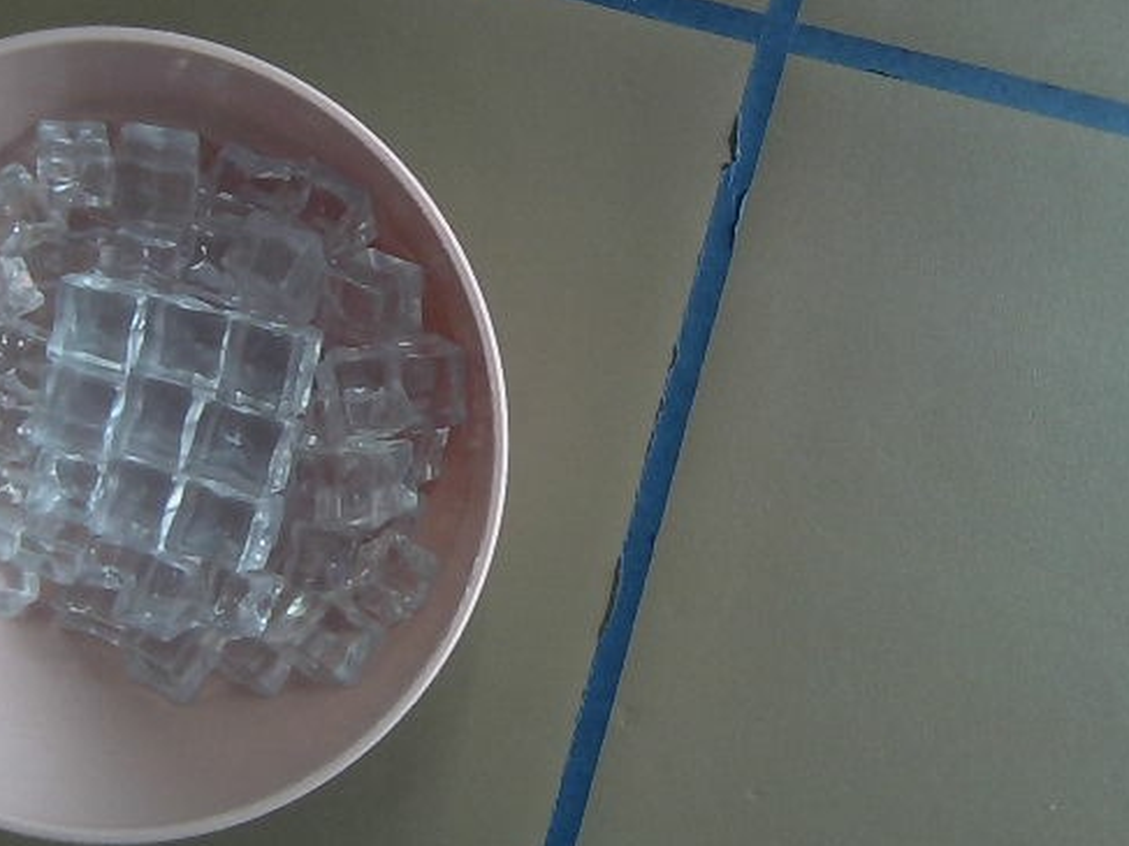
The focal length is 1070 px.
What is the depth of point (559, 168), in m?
0.350
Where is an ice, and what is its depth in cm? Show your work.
Location: (75, 161)
Edges: (74, 121), (74, 207)
Size in the image = 207 - 121 = 86 px
Physical size ≈ 2.4 cm
Depth = focal length × physical size / size in the image = 1070 × 2.4 / 86 = 29.9 cm
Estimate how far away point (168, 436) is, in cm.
30.6
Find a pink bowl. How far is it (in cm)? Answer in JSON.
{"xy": [3, 721], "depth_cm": 30.1}
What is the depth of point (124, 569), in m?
0.313
